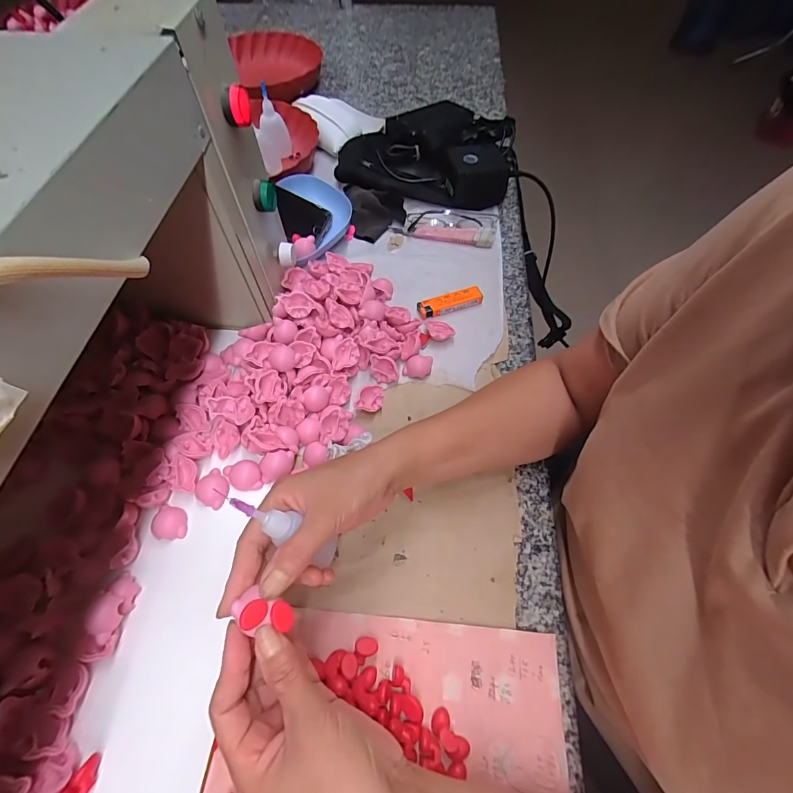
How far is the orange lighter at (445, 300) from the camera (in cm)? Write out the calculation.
Edge pixels: (417, 311), (482, 292)
True span ≈ 8.4 cm
Span in pixels = √((482 - 417)² + (311 - 292)²) = 68 px
Focal length ≈ 400 px
Depth = focal length · true span / span in pixels = 400 · 8.4 / 68 = 49.4 cm
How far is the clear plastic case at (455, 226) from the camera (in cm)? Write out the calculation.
Edge pixels: (405, 221), (496, 232)
True span ≈ 13.2 cm
Span in pixels = √((496 - 405)² + (232 - 221)²) = 92 px
Depth = focal length · true span / span in pixels = 400 · 13.2 / 92 = 57.4 cm
